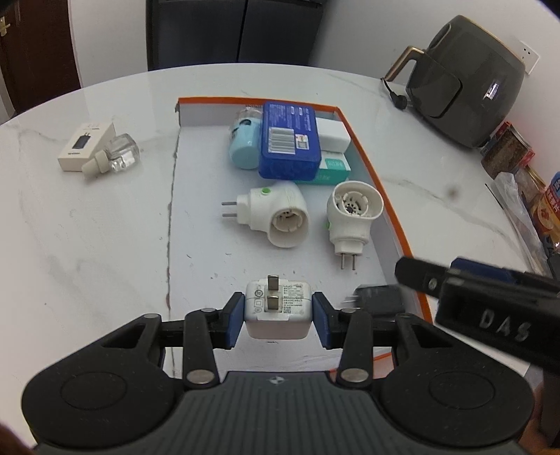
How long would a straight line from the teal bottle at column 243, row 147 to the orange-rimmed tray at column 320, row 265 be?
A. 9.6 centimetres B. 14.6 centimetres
B
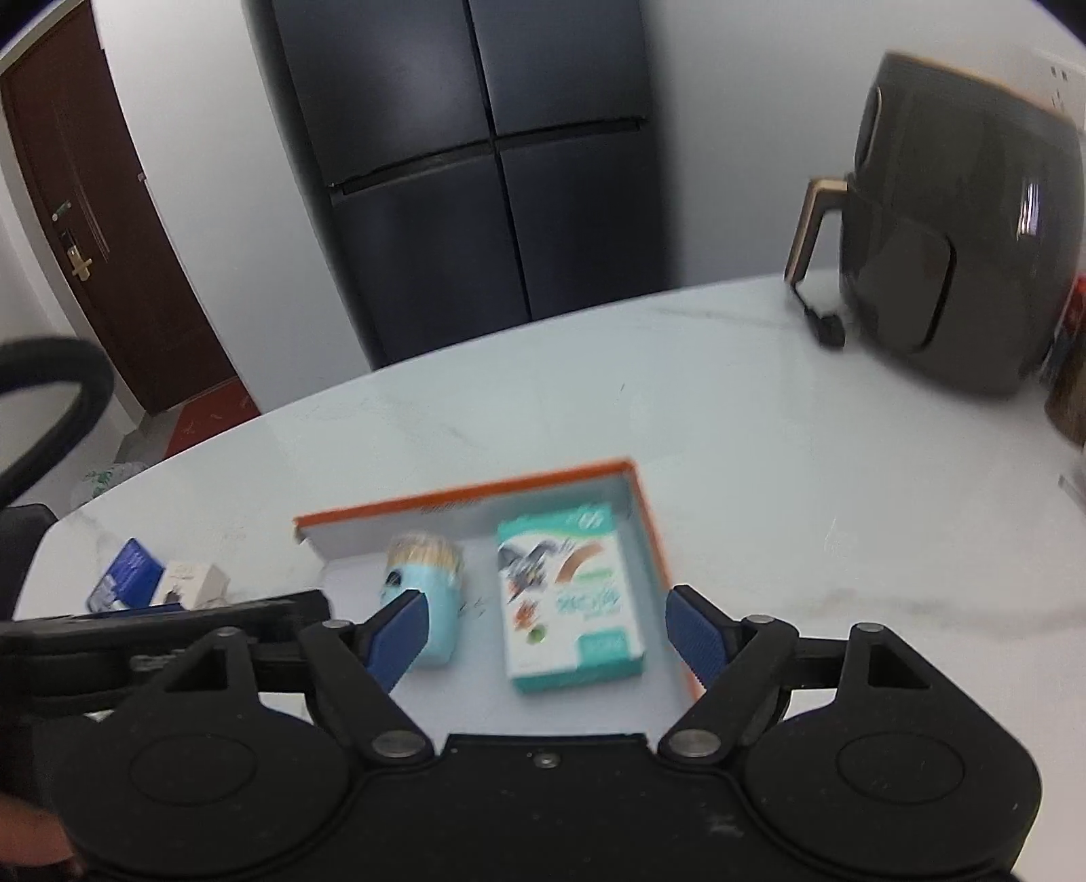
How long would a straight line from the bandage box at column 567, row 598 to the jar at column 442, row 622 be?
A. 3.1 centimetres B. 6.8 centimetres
B
